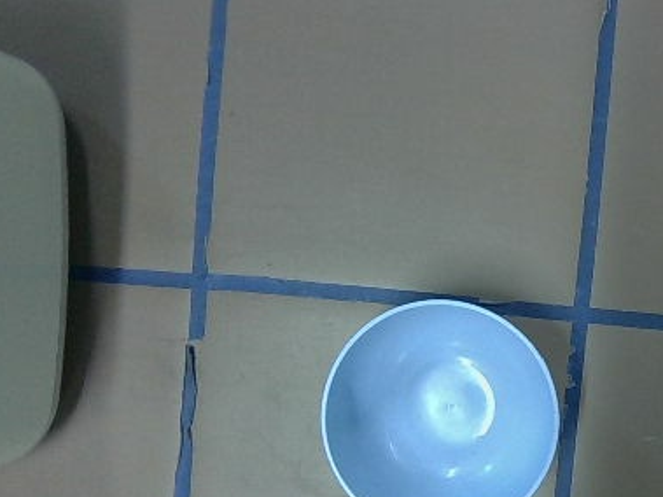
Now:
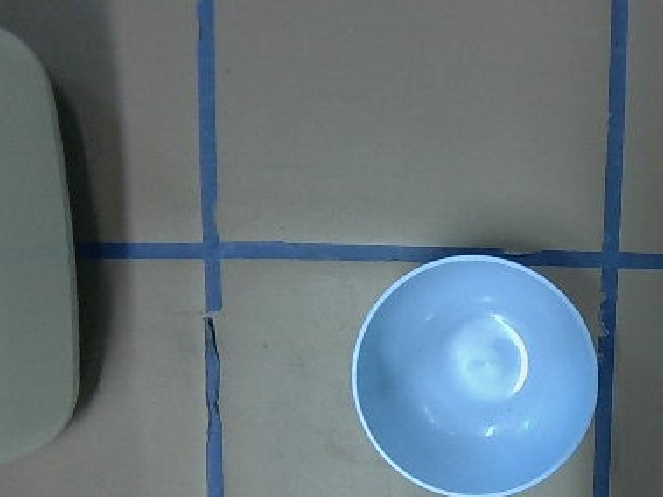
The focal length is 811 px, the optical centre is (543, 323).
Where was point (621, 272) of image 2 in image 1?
[591, 326]
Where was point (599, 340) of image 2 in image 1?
[565, 391]
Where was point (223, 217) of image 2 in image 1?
[213, 250]
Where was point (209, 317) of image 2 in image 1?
[190, 345]
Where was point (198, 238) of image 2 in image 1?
[188, 269]
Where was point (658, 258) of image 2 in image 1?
[626, 315]
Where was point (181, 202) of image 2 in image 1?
[174, 233]
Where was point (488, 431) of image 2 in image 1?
[450, 472]
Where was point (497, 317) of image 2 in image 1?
[468, 362]
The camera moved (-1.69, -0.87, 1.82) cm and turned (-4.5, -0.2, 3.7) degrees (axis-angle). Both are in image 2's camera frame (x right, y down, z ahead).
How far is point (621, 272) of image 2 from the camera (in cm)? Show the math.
In image 1: (591, 326)
Lens distortion: small
With the camera's turn undone = (591, 326) rotated by (4.5, 0.2, -3.7) degrees = (592, 259)
Disparity in x = 592 - 621 = -29 px
Pixels from centre = 592 - 543 = 49 px
Depth = (focal length * move right - pixels from centre * move ahead) / disparity = (811 * (-1.69) - 49 * 1.82) / (-29) = (-1370.59 - 89.18) / (-29) = -1459.77 / (-29) = 50.3 cm
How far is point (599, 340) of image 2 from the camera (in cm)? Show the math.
In image 1: (565, 391)
Lens distortion: small
With the camera's turn undone = (565, 391) rotated by (4.5, 0.2, -3.7) degrees = (570, 326)
Disparity in x = 570 - 599 = -29 px
Pixels from centre = 570 - 543 = 27 px
Depth = (focal length * move right - pixels from centre * move ahead) / disparity = (811 * (-1.69) - 27 * 1.82) / (-29) = (-1370.59 - 49.14) / (-29) = -1419.73 / (-29) = 49.0 cm
